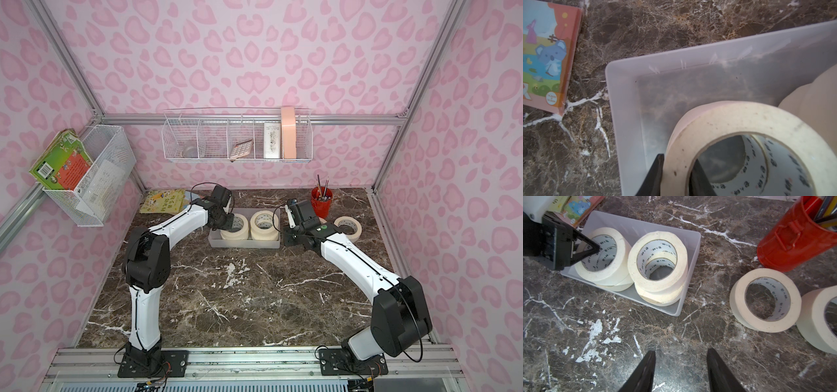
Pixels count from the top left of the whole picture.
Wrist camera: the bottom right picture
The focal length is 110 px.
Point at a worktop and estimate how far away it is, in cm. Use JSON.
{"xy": [675, 332], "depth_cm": 25.3}
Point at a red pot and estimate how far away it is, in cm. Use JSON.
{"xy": [795, 238], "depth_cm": 17.5}
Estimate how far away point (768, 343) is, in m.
0.227
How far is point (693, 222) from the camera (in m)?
0.308
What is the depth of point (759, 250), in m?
0.259
